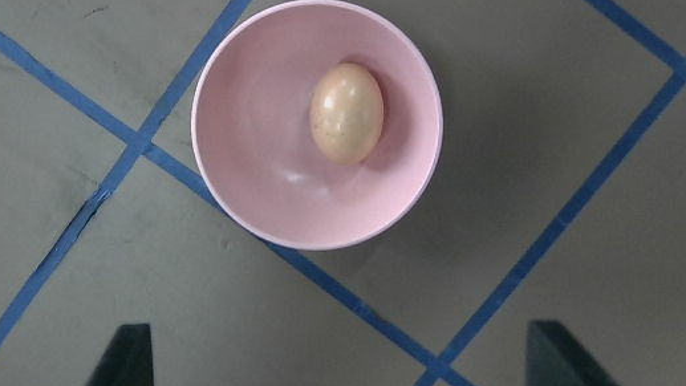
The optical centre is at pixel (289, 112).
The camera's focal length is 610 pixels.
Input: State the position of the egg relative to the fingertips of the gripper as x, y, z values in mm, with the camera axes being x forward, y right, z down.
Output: [203, 22, -64]
